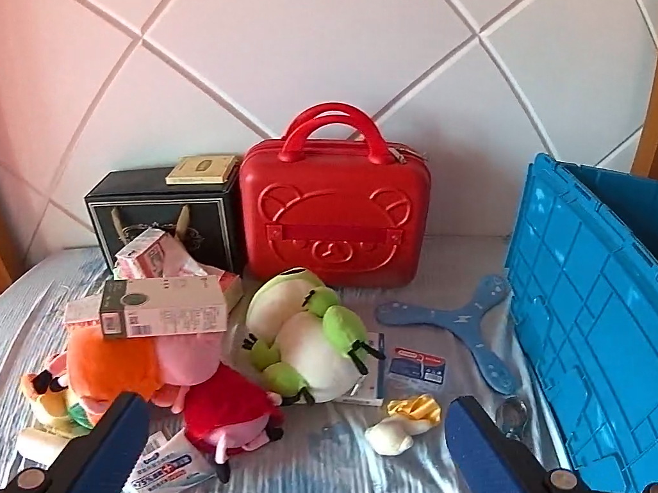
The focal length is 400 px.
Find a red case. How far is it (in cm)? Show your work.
Position in the image: (335, 208)
Edges: (240, 185), (428, 202)
Apparent size = sqrt((428 - 240)^2 + (202 - 185)^2) = 189 px
Physical size ≈ 25.5 cm
Distance from the camera = focal length * physical size / apparent size = 400 * 25.5 / 189 = 54.0 cm
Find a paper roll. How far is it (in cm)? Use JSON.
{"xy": [36, 445], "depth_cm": 37.8}
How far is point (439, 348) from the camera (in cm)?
53.5
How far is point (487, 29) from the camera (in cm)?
48.1
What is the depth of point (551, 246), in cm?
38.1
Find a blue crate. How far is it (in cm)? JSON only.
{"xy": [616, 260], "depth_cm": 27.1}
